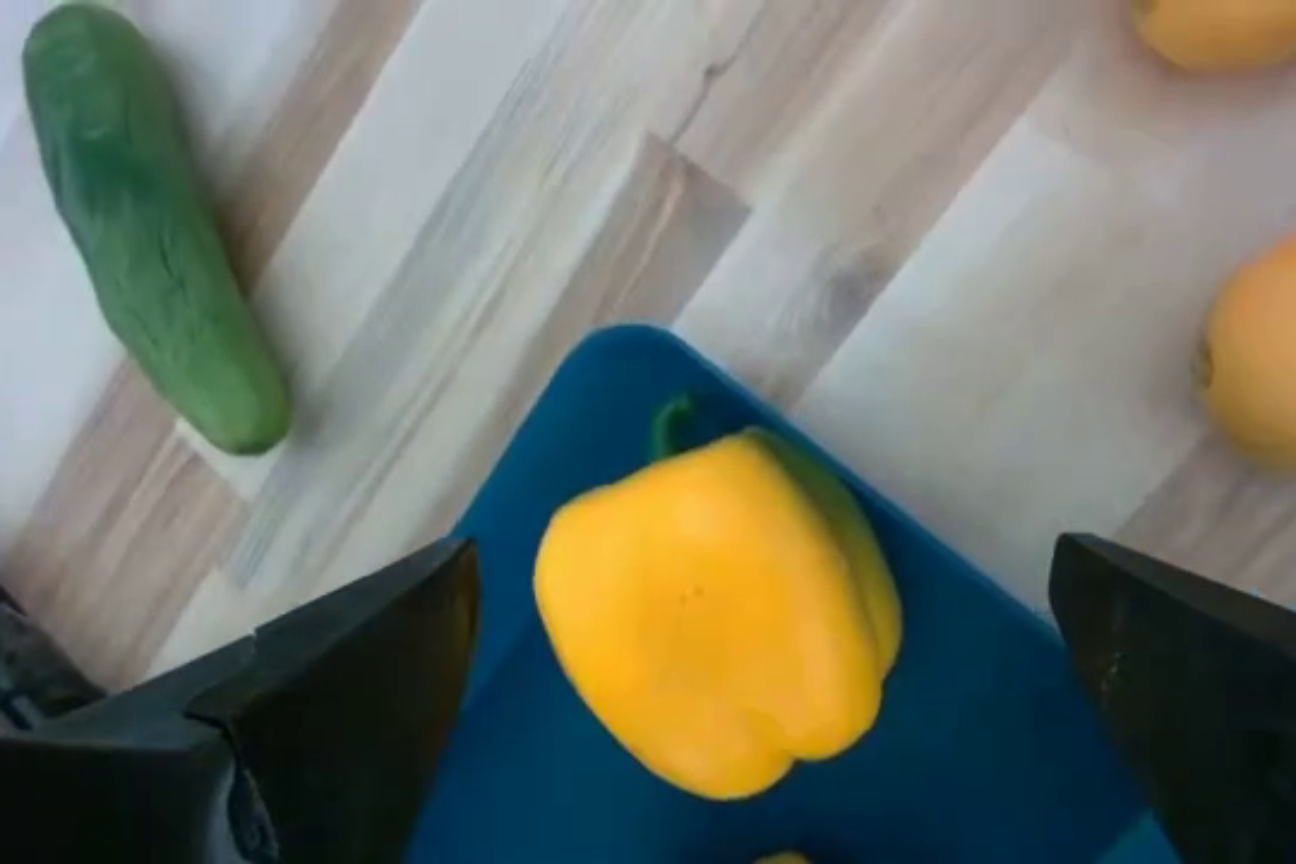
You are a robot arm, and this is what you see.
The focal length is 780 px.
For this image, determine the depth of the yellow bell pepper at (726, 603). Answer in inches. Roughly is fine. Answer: Maybe 6in.
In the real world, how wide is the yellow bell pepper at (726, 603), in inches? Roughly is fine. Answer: 3in
